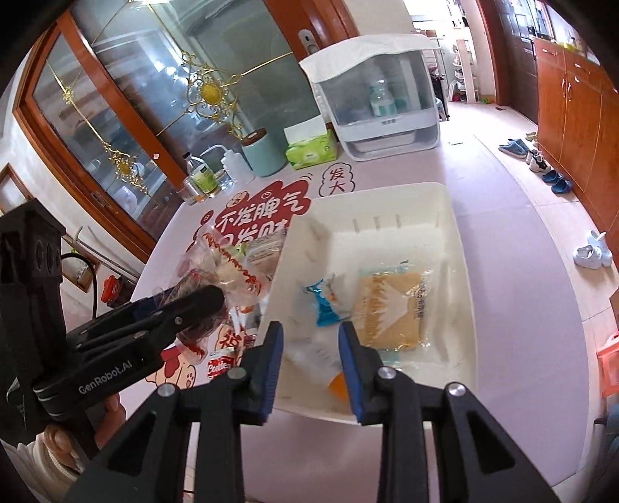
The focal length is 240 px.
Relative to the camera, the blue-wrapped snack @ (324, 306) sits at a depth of 33.2 cm.
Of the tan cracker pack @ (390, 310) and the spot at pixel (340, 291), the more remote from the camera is the spot at pixel (340, 291).
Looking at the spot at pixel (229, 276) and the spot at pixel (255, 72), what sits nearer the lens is the spot at pixel (229, 276).
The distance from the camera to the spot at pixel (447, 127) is 50.3 cm.
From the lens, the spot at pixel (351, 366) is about 8.8 cm away.
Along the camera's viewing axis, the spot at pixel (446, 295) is 28.4 cm out.
